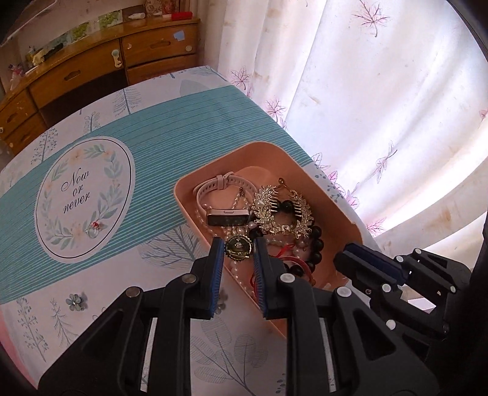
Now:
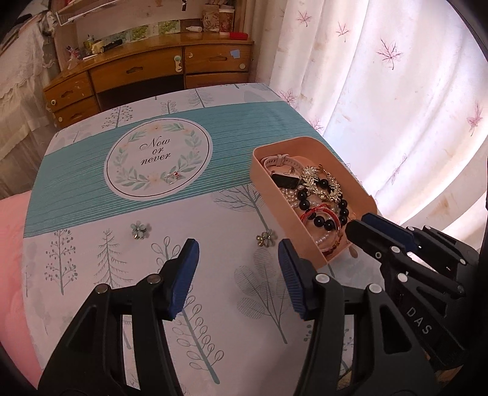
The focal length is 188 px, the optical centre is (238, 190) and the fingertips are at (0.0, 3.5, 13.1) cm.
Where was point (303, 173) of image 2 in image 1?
[255, 202]
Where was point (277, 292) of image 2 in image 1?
[236, 358]
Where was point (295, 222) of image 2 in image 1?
[237, 286]
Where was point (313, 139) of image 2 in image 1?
[268, 143]
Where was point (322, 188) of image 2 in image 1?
[285, 213]
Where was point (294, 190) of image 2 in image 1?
[244, 228]
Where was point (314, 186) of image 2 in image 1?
[271, 222]
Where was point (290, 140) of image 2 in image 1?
[234, 152]
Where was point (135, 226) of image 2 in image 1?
[70, 300]
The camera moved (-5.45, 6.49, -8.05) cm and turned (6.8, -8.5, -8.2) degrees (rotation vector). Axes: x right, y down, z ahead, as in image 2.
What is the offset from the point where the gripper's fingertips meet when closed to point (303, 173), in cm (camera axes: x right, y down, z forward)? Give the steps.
In image 1: (255, 202)
Lens distortion: small
Without the rotation = (255, 202) rotated by (-6.8, 8.5, 8.2) degrees = (281, 230)
Shift in y = 230 - 173 = 57 px
Pixels from centre = 230 - 190 = 40 px
Depth = (focal length * move down - pixels from centre * move ahead) / shift = (188 * 6.49 - 40 * (-8.05)) / 57 = (1220.12 - (-322)) / 57 = 1542.12 / 57 = 27.1 cm
Right of the camera ≈ 9.7 cm
Down from the camera ≈ -2.7 cm
From the fingertips = (right, down, depth) - fingertips = (9.7, -2.7, 27.1) - (0.0, 3.5, 13.1) = (9.7, -6.2, 14.0) cm
Would closing now pinch that exact spot? no
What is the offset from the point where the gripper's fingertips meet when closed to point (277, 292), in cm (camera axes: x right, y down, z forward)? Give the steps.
In image 1: (236, 358)
Lens distortion: too large to triangulate
Depth ≈ 19.4 cm
Right of the camera ≈ 4.5 cm
Down from the camera ≈ 11.9 cm
From the fingertips = (right, down, depth) - fingertips = (4.5, 11.9, 19.4) - (0.0, 3.5, 13.1) = (4.5, 8.4, 6.3) cm
Would closing now pinch that exact spot? no
